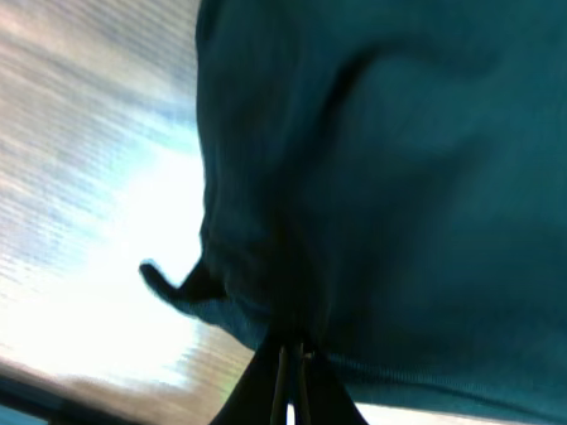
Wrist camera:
Compute the depth of the spot at pixel (54, 129) in camera coordinates.
[A] 0.079 meters
[B] 0.166 meters

[B]

Depth check: is the spot at pixel (480, 312) in front of the spot at pixel (32, 346) from the camera's point of view?
[A] No
[B] Yes

[B]

Tell me which of the spot at pixel (219, 162) and the spot at pixel (196, 274) sits nearer to the lens.
[A] the spot at pixel (219, 162)
[B] the spot at pixel (196, 274)

[A]

How far off is the spot at pixel (376, 173) from whoever took this picture?
[A] 0.172 meters
[B] 0.041 meters
[C] 0.084 meters

[A]

